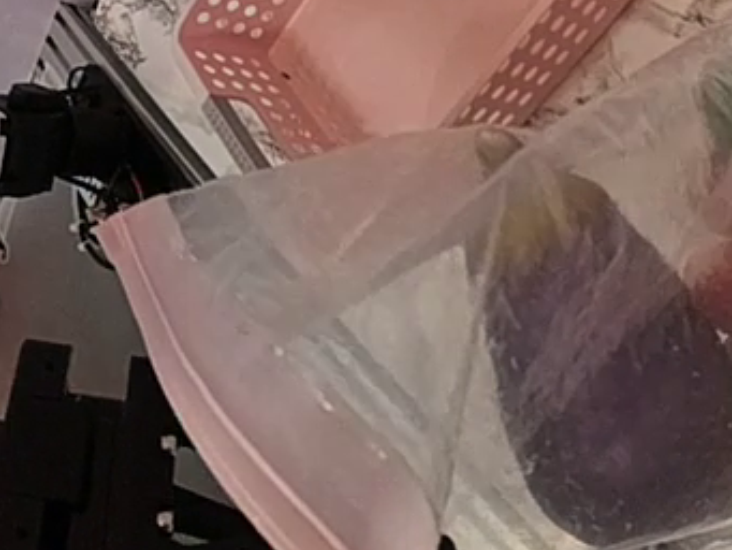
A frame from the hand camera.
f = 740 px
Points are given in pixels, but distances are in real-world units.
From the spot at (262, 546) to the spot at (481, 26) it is 327 millimeters.
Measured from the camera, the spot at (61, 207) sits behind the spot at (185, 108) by 138 millimeters.
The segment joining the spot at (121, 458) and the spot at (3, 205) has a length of 761 millimeters.
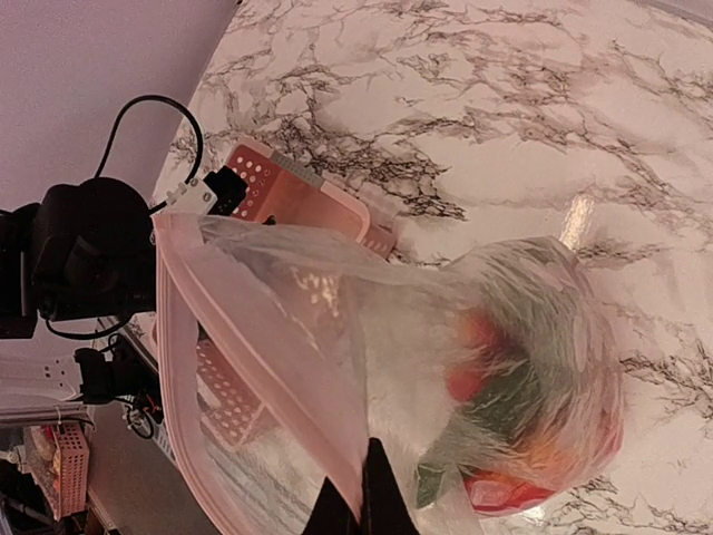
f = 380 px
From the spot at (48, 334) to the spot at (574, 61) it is 994 millimeters.
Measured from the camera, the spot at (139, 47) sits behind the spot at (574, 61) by 248 millimeters.
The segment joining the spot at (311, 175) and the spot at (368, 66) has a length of 195 millimeters.
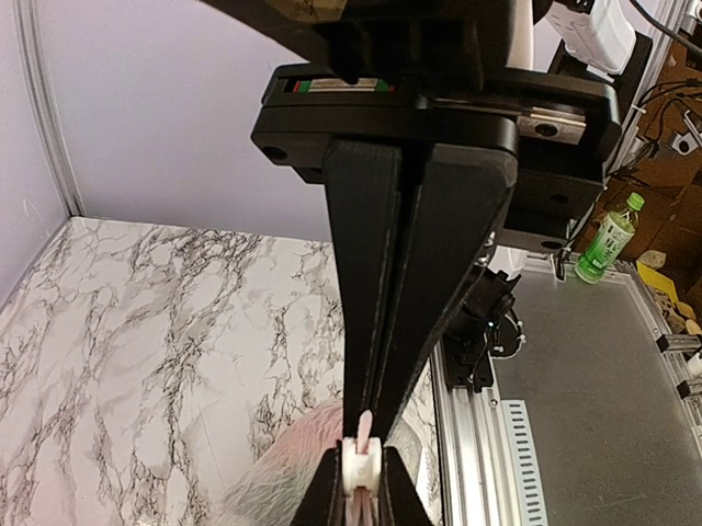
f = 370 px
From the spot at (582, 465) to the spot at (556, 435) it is 61 millimeters.
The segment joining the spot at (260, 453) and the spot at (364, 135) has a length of 395 millimeters.
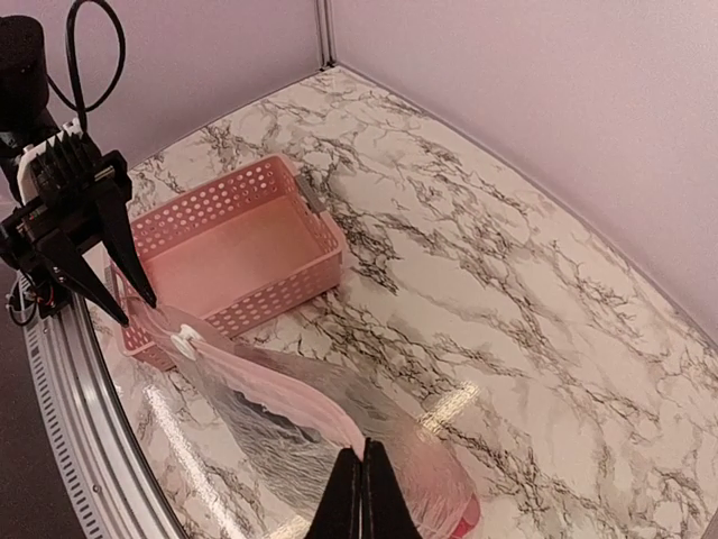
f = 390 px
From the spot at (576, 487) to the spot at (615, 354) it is 187 millimeters.
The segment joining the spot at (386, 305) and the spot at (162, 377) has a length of 306 millimeters.
